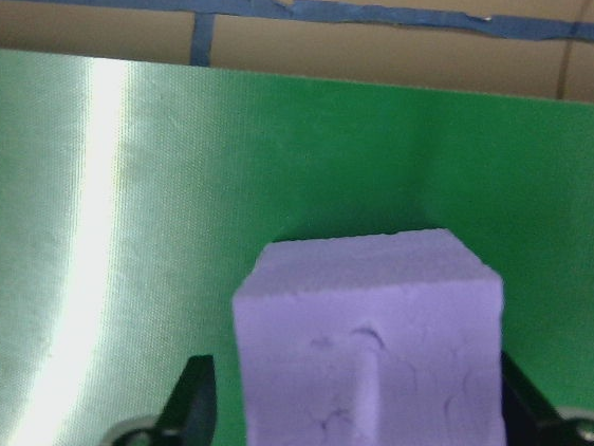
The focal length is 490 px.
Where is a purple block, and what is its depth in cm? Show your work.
Position in the image: (369, 351)
Edges: (237, 343), (501, 337)
Apparent size = √((501 - 237)² + (343 - 337)²) = 264 px
Actual size ≈ 6.6 cm
Depth = focal length × actual size / apparent size = 490 × 6.6 / 264 = 12.2 cm
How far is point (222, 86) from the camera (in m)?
0.165
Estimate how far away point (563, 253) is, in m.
0.163
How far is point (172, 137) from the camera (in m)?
0.169
